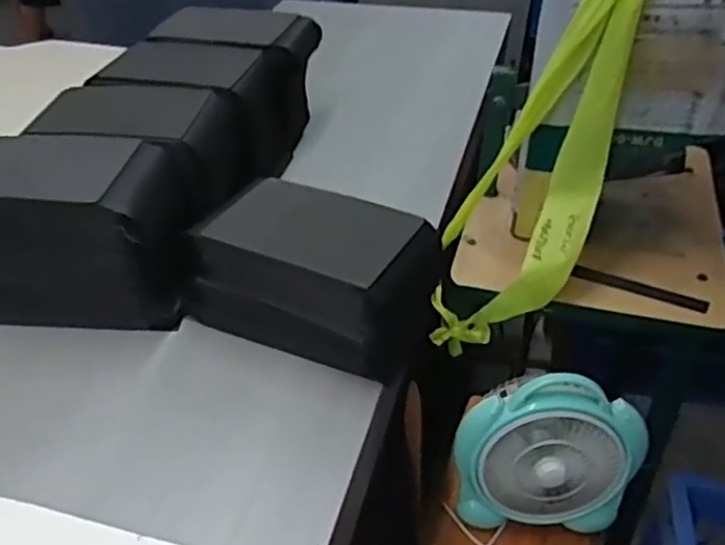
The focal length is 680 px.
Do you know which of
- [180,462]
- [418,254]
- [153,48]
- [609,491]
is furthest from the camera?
[153,48]

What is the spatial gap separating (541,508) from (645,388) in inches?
12.79

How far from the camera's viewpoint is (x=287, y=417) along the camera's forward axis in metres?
0.701

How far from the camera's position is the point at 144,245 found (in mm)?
754

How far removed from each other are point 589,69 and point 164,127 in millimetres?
513

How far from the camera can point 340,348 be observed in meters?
0.760

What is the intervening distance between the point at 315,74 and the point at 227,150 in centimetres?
81.0

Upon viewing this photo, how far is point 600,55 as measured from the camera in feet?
2.653

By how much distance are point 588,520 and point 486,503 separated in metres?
0.145

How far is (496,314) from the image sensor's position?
88.3 centimetres

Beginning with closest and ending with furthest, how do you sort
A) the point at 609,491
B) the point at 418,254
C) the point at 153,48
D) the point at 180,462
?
1. the point at 180,462
2. the point at 418,254
3. the point at 609,491
4. the point at 153,48

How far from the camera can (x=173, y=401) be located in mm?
720

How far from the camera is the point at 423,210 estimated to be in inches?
42.43

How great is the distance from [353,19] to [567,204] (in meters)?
0.936

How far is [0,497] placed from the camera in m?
0.609

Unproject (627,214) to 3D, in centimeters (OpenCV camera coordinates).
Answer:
(37.2, -7.5, 102.7)

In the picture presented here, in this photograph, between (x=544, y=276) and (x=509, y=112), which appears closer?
(x=544, y=276)

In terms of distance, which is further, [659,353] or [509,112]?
[659,353]

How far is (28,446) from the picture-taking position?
65.8 cm

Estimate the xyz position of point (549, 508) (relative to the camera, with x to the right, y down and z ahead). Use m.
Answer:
(0.260, 0.332, 0.947)

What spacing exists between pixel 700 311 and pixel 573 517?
12.65 inches

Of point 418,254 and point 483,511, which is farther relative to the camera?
point 483,511

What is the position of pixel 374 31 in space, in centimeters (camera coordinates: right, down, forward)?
(2.0, -52.7, 160.6)
